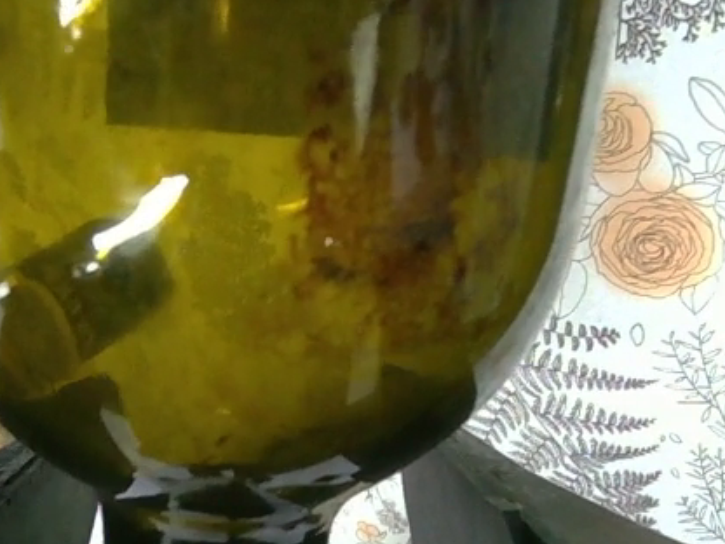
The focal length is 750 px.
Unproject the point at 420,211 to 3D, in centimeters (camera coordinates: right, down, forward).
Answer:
(0.5, -0.5, 6.7)

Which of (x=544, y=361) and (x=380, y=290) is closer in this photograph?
(x=380, y=290)

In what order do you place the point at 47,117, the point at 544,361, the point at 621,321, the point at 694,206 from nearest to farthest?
the point at 47,117
the point at 694,206
the point at 621,321
the point at 544,361

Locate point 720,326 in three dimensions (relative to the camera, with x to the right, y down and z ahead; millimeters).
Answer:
(120, 19, 269)

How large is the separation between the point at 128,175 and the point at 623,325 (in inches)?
9.99

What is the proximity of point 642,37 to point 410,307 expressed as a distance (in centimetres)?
20.2

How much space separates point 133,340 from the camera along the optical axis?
0.212 ft

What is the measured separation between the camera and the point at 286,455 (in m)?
0.07

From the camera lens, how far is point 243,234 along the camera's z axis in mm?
62

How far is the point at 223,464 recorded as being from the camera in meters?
0.07

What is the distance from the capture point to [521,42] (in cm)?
6.8

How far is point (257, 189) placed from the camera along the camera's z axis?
6.1 centimetres

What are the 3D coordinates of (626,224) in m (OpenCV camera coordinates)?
(0.088, -0.015, 0.268)

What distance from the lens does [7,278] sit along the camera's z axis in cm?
6.4

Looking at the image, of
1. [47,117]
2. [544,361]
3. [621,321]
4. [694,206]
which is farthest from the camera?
[544,361]

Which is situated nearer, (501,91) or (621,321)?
(501,91)

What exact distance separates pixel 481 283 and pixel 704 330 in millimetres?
226

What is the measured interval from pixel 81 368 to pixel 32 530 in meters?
0.04

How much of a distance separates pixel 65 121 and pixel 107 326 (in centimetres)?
1.8

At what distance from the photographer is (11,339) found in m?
0.07

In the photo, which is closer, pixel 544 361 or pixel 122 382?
pixel 122 382

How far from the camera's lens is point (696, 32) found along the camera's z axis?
9.21 inches
